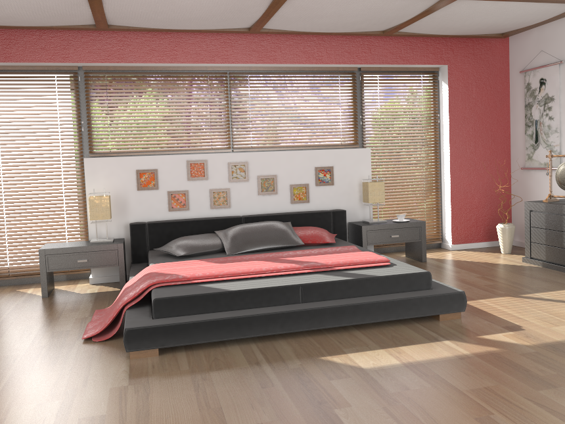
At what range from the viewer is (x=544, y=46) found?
19.8 ft

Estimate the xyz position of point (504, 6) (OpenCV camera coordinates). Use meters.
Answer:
(1.93, -1.78, 4.95)

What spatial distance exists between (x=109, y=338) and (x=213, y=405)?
1.40m

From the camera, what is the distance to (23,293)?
17.6 feet

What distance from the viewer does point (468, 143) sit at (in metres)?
6.60

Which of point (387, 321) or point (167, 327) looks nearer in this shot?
point (167, 327)

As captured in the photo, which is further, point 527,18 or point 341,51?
point 341,51

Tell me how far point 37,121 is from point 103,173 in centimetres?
83

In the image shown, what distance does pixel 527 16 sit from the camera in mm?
5256

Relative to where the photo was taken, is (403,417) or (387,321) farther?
(387,321)

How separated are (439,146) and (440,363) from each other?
412cm

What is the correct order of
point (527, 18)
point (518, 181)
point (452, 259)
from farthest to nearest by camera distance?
point (518, 181)
point (452, 259)
point (527, 18)

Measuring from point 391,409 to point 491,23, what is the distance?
4200mm

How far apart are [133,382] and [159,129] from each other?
343 cm

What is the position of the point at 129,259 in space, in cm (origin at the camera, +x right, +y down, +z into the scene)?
(-149, 46, 571)

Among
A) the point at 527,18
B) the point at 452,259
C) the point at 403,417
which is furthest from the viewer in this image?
the point at 452,259

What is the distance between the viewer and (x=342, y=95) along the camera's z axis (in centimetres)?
639

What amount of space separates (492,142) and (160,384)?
5071 mm

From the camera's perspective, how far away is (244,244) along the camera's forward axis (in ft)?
16.8

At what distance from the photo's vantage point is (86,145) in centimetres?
583

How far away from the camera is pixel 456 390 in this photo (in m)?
2.71

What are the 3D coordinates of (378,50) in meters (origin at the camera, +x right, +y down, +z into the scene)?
(1.04, -1.75, 6.26)

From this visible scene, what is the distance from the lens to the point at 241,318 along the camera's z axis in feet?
11.5
